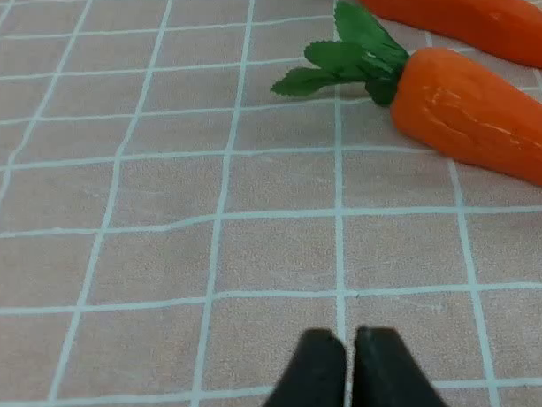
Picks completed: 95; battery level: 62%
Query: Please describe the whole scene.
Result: A pinkish-beige cloth with a pale blue-green grid covers the surface. Two orange, carrot-like objects lie at the upper right, one with green leaves in view. The dark tips of a gripper show at the bottom edge.
Query: Find the distance between point (397, 255) and the camera.
Result: approx. 29.5 cm
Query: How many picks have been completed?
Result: 95 picks
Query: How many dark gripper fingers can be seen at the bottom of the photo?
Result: There are two gripper fingers.
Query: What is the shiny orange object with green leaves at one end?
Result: A toy carrot
